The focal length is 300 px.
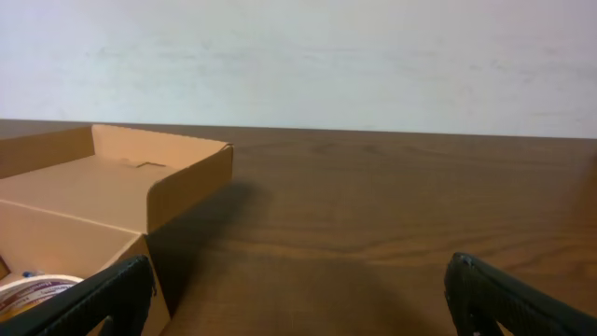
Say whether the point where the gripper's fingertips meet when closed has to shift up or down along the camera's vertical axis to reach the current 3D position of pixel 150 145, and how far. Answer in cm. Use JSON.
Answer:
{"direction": "up", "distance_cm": 5.8}

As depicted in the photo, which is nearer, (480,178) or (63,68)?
(480,178)

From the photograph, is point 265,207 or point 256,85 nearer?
point 265,207

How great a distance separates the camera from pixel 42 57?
59.8cm

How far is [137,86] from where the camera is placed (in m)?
0.61

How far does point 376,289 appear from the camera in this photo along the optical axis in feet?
0.94

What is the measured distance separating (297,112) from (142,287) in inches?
21.20

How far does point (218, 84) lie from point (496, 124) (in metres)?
0.55

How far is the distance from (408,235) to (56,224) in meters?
0.34

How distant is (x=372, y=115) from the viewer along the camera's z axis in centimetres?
59.6

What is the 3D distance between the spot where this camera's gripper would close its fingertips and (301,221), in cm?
28.1

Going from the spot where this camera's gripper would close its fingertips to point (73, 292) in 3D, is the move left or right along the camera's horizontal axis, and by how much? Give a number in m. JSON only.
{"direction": "left", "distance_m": 0.050}

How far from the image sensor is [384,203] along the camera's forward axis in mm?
405

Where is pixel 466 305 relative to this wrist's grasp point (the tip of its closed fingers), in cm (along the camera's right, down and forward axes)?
(4.7, 0.3, -1.2)

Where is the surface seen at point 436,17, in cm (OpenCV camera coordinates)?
(23.6, -25.1, 50.4)

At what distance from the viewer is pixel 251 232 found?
1.166ft

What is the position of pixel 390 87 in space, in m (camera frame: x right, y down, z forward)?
(0.178, -0.149, 0.567)

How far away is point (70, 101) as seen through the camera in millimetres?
639

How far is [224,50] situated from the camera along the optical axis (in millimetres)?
560

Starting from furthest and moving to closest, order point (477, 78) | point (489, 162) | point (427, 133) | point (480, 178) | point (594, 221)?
point (427, 133) → point (477, 78) → point (489, 162) → point (480, 178) → point (594, 221)

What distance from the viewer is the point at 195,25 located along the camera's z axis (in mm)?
543

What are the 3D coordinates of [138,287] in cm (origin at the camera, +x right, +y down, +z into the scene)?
(-4.6, 3.5, 8.7)

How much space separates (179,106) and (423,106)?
48.7 cm

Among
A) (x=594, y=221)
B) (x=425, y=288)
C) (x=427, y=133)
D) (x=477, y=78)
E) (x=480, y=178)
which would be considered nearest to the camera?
(x=425, y=288)

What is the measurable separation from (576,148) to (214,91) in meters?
0.68

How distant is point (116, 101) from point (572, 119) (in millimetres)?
901

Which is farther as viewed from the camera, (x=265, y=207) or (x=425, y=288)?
(x=265, y=207)
